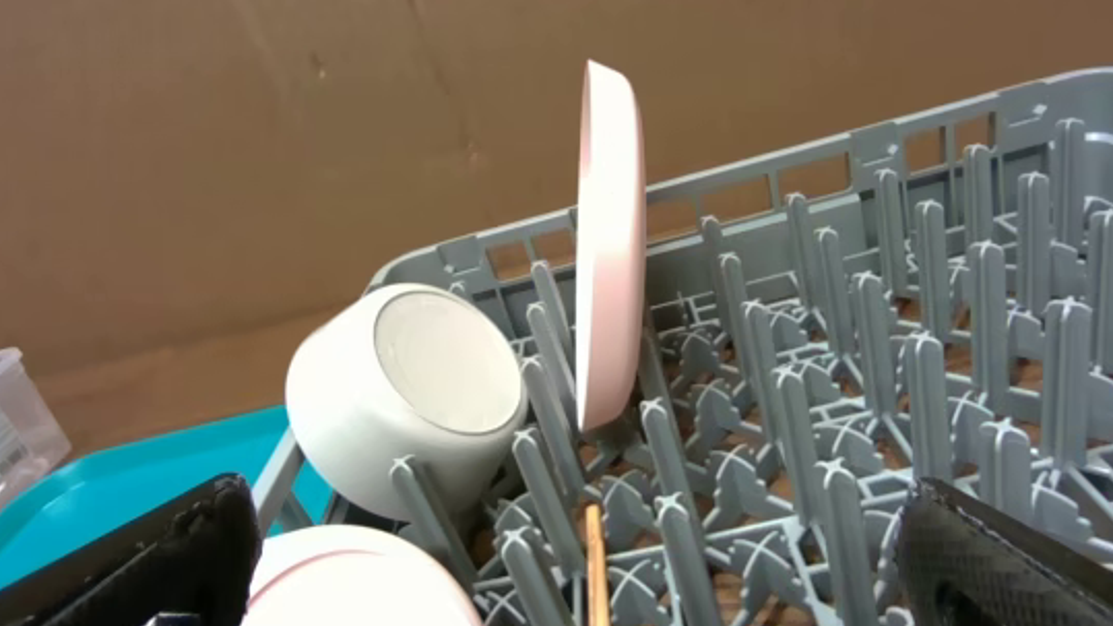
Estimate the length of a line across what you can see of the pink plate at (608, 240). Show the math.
Actual size ≈ 15.9 cm
Edges: (610, 69), (610, 422)
Size in pixels = 422 − 69 = 353 px
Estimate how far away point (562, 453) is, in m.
0.332
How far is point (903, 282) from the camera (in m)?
0.415
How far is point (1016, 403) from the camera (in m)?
0.311
